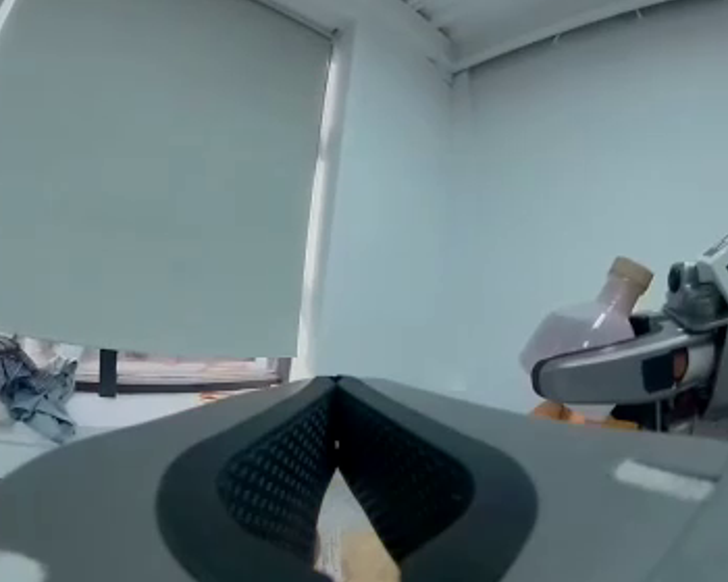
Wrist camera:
What distance is pixel [73, 25] from the camera at?
2.3 ft
Which one is closer to the lens, pixel [460, 50] or pixel [277, 273], in this image?
pixel [277, 273]
How far is pixel [452, 289] from where the picture was taken?
7.2 ft
How much farther from the camera is pixel [531, 165] than pixel [59, 227]?
2.9 ft
Depth estimate for pixel [525, 136], please.
5.9 ft
